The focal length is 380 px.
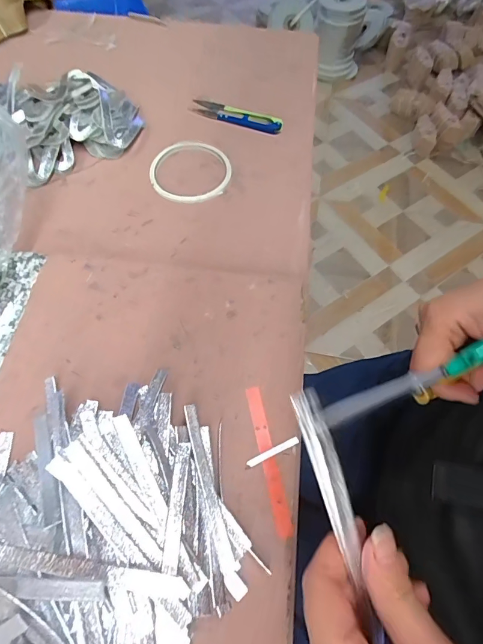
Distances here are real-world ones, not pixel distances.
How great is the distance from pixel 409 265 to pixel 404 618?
1.322 meters

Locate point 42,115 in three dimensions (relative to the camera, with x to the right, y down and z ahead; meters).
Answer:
(-0.217, -0.226, 0.411)

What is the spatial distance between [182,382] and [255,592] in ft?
0.464

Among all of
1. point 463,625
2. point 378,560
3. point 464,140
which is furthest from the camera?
point 464,140

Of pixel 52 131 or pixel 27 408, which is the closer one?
pixel 27 408

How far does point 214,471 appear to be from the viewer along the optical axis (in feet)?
0.826

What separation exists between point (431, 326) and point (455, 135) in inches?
61.13

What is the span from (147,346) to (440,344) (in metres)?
0.217

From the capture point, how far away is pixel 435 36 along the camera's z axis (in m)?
1.814

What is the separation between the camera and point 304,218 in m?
0.404

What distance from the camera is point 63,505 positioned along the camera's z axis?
20.3cm

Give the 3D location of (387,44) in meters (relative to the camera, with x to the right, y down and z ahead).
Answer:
(0.689, -1.308, 1.772)

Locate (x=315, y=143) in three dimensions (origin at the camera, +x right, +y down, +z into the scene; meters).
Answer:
(0.296, -0.712, 1.504)

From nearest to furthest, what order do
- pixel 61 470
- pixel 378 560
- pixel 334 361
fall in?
pixel 378 560
pixel 61 470
pixel 334 361

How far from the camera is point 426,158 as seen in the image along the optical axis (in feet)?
4.910

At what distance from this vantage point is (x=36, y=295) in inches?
12.50

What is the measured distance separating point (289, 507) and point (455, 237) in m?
1.383

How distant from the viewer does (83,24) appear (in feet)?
1.766

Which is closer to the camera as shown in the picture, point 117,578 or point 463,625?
point 117,578

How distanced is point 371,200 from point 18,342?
1.329 metres

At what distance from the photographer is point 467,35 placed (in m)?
1.747

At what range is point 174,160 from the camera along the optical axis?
427 mm

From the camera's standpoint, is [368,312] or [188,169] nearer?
[188,169]
